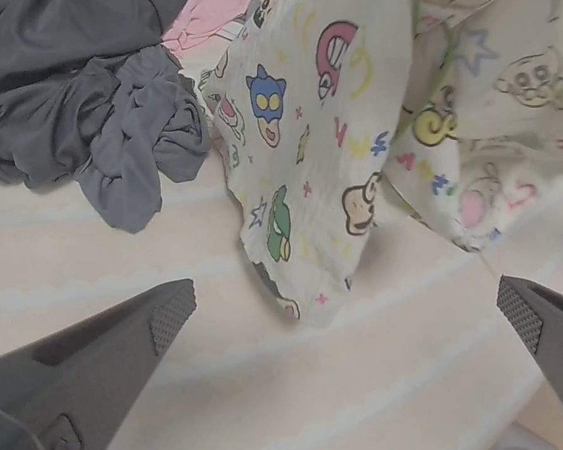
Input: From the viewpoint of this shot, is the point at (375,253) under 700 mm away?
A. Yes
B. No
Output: A
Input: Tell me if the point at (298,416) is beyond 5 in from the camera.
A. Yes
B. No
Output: A
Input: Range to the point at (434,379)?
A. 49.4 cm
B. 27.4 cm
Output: B
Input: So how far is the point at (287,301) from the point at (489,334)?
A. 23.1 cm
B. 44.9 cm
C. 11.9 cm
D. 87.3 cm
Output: A
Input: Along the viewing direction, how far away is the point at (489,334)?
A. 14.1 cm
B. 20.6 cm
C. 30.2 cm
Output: C
